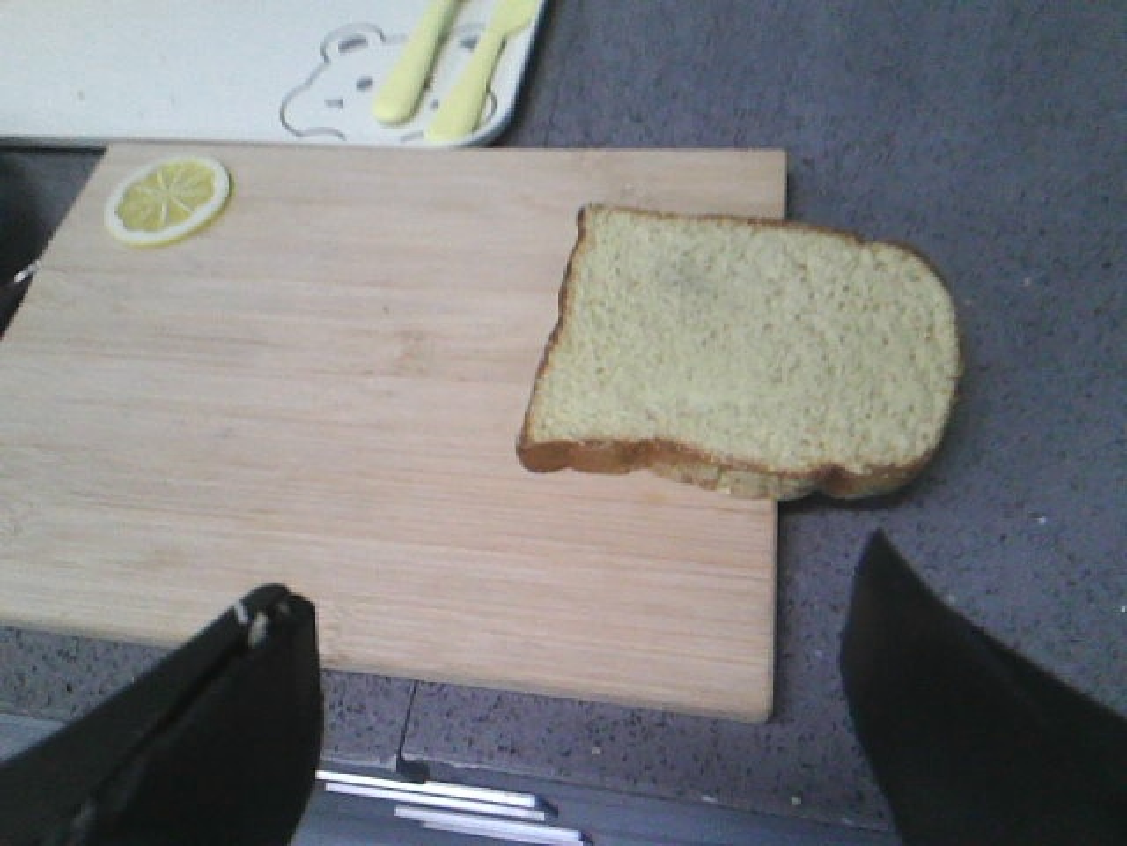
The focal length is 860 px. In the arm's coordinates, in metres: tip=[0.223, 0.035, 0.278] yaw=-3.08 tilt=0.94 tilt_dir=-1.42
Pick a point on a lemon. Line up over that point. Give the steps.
Lemon: at (173, 194)
Going straight down, the gripper lands at: (650, 815)
Offset right in the picture ≈ -0.201 m
Offset up in the picture ≈ 0.263 m
Picture right, in the arm's axes = (cos(yaw), sin(yaw)) = (cos(-3.08), sin(-3.08)) = (-0.998, -0.062)
Picture up, in the arm's axes = (-sin(yaw), cos(yaw)) = (0.062, -0.998)
Move = offset right × picture right + offset up × picture up = -0.201 × (-0.998, -0.062) + 0.263 × (0.062, -0.998) = (0.217, -0.250) m
Goal = tip + move = (0.223, 0.035) + (0.217, -0.250) = (0.440, -0.215) m
Length of the move = √(0.217² + (-0.250)²) = 0.331 m
Lined up already (within 0.02 m)? 0.331 ≥ 0.02, so no
